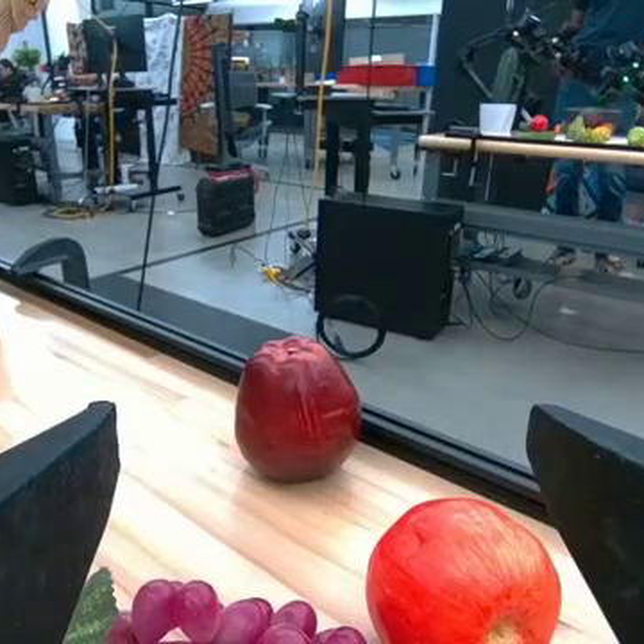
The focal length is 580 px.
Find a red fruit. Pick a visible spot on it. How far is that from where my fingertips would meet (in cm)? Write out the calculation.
Where the fingertips would meet: at (335, 422), depth: about 10.9 cm
Red fruit: at (464, 584), depth: about 21.9 cm
Forward = object depth - fingertip depth = 21.9 - 10.9 = 11.0 cm
Right of the fingertips: about 6.0 cm
Down from the fingertips: about 8.1 cm
Straight-line distance = sqrt(forward^2 + right^2 + down^2) = sqrt(11.0^2 + 6.0^2 + 8.1^2) = 14.9 cm
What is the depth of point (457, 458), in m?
0.369
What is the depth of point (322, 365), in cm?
35.0
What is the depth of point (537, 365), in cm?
243.3
